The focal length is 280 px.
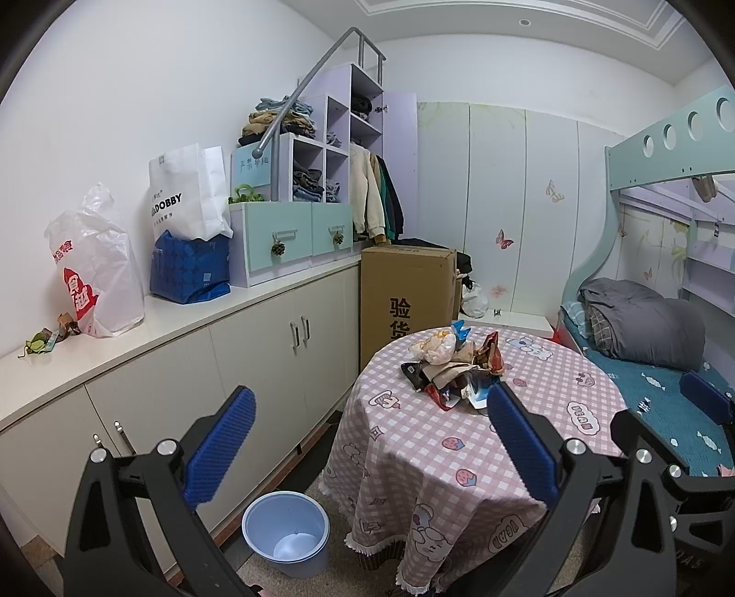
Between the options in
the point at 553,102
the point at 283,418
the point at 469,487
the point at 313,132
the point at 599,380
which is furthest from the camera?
the point at 553,102

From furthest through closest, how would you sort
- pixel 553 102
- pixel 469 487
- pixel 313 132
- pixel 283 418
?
pixel 553 102 → pixel 313 132 → pixel 283 418 → pixel 469 487

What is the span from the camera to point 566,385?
466 mm

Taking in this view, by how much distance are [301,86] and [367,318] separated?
120.7 cm

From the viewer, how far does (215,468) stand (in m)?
0.073

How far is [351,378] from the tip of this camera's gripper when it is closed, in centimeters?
146.6

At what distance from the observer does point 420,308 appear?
1352 mm

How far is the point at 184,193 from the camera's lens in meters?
0.674

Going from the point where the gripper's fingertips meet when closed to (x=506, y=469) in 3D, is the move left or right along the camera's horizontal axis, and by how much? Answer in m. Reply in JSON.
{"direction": "right", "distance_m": 0.182}

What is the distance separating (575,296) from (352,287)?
4.997 feet

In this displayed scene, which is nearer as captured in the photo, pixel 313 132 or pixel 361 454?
pixel 361 454

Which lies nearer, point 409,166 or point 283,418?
point 283,418

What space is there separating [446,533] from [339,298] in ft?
3.601

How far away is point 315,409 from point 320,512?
0.618m

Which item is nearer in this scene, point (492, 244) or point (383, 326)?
point (383, 326)

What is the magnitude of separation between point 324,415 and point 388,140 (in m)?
1.792

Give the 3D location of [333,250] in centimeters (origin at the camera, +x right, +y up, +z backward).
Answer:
(-17.8, 27.9, -136.2)

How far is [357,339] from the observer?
1537 mm

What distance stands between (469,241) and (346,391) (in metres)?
1.264

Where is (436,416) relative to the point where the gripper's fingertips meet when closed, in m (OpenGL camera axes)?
(0.107, -0.140, -0.288)

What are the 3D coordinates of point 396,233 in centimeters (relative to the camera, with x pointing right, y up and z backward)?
(16.0, 44.1, -164.8)

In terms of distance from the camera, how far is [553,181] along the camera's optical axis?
4.803ft

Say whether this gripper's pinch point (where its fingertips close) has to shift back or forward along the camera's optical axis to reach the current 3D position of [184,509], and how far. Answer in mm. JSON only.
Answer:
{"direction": "back", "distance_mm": 87}

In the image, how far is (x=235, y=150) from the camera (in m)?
1.072

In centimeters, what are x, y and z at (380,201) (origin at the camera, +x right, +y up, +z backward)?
(6.0, 59.1, -149.9)

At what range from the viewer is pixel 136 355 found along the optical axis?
17.78 inches

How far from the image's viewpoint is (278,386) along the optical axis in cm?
95.6
